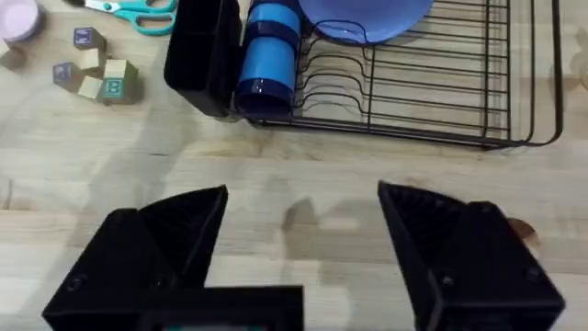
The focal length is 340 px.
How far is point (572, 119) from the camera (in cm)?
47.8
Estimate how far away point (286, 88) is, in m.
0.42
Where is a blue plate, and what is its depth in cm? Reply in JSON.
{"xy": [382, 17], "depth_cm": 46.7}
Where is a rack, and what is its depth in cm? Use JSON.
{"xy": [437, 86], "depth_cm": 49.8}
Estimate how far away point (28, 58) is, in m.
0.54
